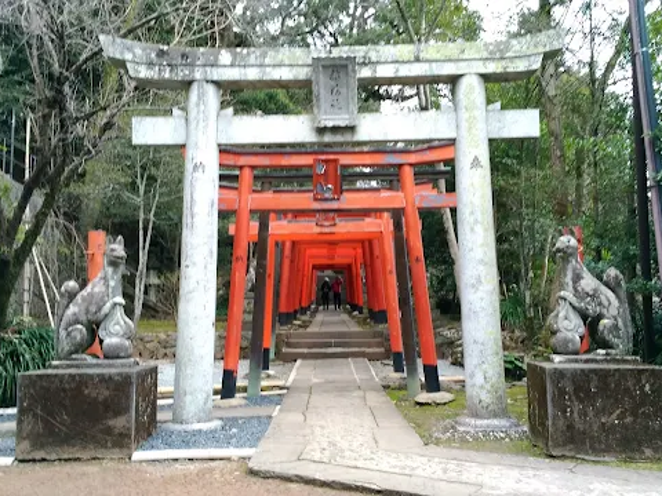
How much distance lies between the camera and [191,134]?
676cm

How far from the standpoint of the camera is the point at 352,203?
954cm

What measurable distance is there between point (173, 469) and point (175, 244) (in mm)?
17670

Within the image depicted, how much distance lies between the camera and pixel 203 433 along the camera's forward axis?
6357 mm

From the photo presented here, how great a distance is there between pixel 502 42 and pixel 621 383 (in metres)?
3.84

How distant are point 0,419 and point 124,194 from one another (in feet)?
33.5

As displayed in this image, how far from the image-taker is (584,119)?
13.6 m

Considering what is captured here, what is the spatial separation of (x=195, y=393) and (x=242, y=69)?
3.59 metres

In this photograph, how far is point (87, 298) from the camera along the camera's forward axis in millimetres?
6072

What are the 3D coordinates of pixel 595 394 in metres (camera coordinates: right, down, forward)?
(2.28, 1.27, 5.23)

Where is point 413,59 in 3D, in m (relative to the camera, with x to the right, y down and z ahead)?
(0.92, -2.12, 6.83)

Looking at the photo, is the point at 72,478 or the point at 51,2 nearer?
the point at 72,478

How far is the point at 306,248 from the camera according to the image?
20787mm

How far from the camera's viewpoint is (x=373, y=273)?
694 inches

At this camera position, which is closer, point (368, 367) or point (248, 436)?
point (248, 436)

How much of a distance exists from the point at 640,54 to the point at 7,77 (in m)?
14.9

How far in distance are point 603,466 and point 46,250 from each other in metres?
13.3

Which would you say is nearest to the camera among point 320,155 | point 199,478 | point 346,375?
point 199,478

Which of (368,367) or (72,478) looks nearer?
(72,478)

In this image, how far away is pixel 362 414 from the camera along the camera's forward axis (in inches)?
286

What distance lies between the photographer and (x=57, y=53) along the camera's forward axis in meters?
7.98

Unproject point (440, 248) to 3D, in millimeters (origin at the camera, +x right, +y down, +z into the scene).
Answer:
(3317, 21, 18353)

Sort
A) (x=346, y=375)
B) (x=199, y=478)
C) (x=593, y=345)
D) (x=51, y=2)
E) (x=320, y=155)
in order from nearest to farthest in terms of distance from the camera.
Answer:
1. (x=199, y=478)
2. (x=593, y=345)
3. (x=51, y=2)
4. (x=320, y=155)
5. (x=346, y=375)
